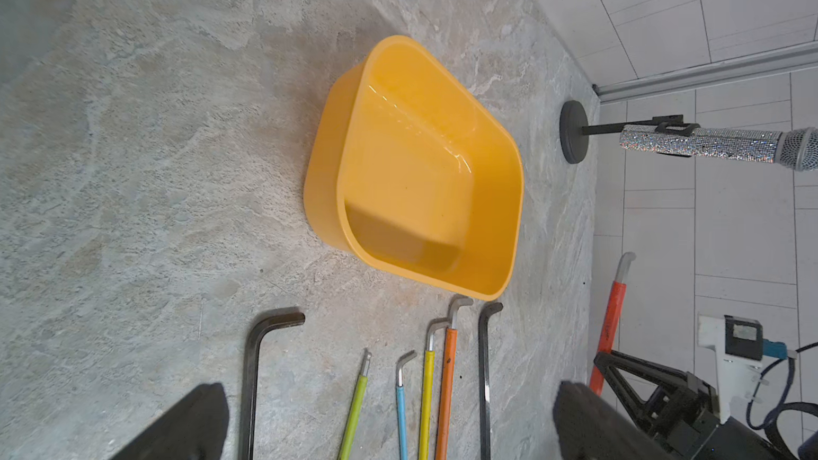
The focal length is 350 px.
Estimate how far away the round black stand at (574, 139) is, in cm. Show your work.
Actual size ≈ 11.0 cm
Opposite edges: (573, 100), (575, 163)
Size in pixels = √((575 - 573)² + (163 - 100)²) = 63 px
Distance = focal length × actual size / size in pixels = 350 × 11.0 / 63 = 61.1 cm
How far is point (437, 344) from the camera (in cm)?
38.2
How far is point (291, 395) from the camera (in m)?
0.260
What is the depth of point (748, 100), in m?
0.664
